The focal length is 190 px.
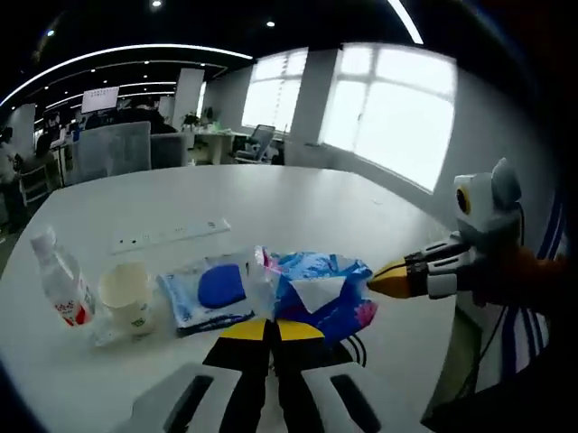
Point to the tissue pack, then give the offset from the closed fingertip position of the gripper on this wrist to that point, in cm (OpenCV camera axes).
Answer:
[316,293], offset (2.5, -1.1, -1.3)

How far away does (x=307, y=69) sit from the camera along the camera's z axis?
251.0cm

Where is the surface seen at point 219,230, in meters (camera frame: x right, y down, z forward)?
(-0.146, 0.002, 0.444)

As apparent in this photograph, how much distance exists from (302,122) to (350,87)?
106.1cm

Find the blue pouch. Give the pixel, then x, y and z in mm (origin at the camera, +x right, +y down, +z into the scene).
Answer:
(210, 290), at (-111, 96, 282)

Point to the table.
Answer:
[297, 207]

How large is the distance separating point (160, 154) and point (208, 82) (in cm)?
604.2

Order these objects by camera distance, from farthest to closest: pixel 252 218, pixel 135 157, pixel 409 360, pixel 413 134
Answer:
pixel 413 134 > pixel 135 157 > pixel 252 218 > pixel 409 360

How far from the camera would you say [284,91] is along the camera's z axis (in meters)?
3.10

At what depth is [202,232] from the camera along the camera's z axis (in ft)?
1.40

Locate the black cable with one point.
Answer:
[364,351]

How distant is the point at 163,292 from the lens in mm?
266

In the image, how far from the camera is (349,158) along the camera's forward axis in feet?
7.95

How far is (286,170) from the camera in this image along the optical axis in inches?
40.97

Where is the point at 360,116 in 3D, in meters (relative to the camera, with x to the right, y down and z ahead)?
(1.113, -1.559, 2.147)

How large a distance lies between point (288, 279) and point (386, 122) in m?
2.62

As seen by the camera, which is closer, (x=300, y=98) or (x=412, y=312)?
(x=412, y=312)

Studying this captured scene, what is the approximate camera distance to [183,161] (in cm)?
128.1

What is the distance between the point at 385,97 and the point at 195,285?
2.77 meters

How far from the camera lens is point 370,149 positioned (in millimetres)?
2165

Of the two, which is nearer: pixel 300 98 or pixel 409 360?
pixel 409 360
